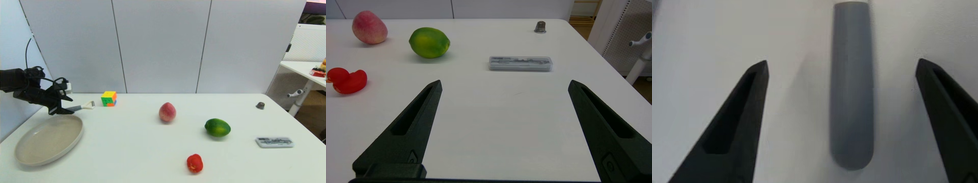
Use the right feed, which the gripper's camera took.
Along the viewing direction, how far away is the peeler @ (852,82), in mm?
135mm, roughly.
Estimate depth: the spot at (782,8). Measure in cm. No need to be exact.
I'd say 16cm.
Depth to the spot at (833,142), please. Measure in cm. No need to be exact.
14cm or so.
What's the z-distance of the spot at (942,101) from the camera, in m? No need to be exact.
Looks like 0.10m.
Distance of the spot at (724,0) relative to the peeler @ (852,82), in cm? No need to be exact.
approx 11cm
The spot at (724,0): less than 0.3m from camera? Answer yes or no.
yes
